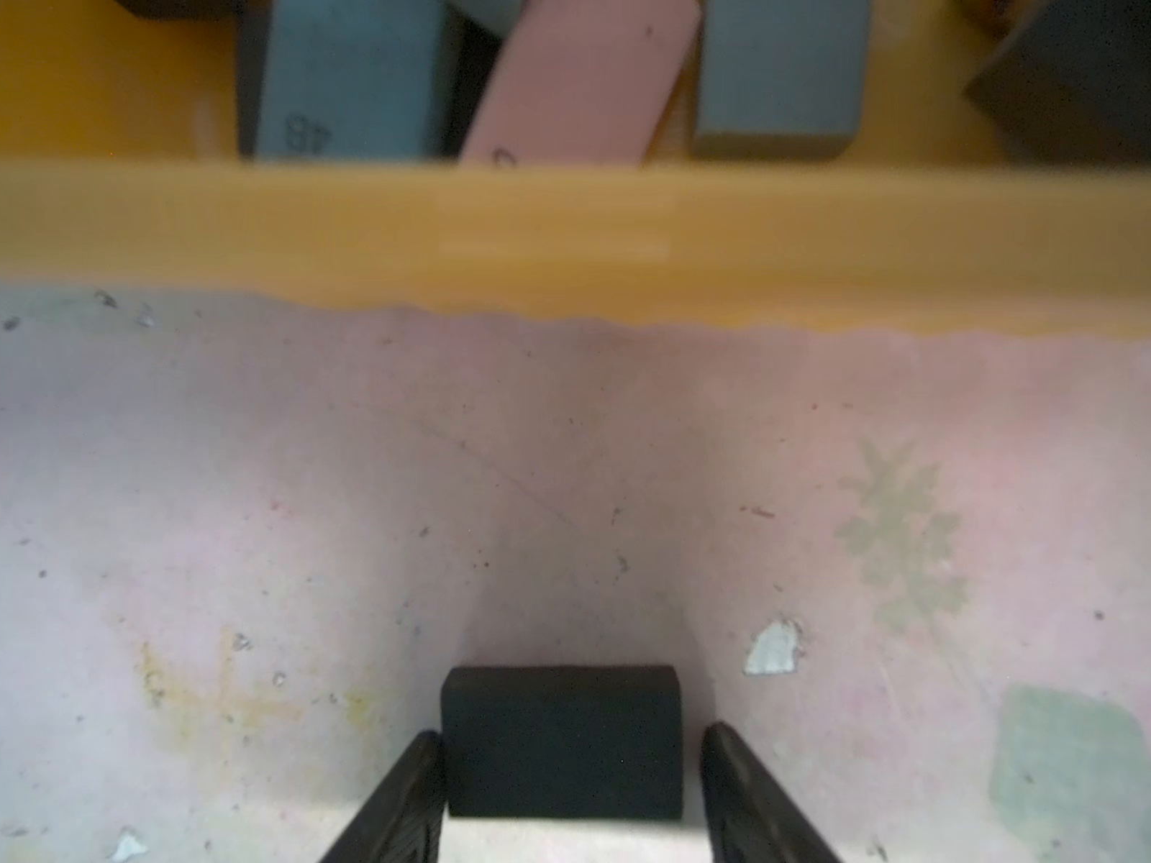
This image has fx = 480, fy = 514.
Question: Estimate the actual length of the dark eraser at column 562, row 738. (in mm) No need to be exact.
Answer: 43 millimetres

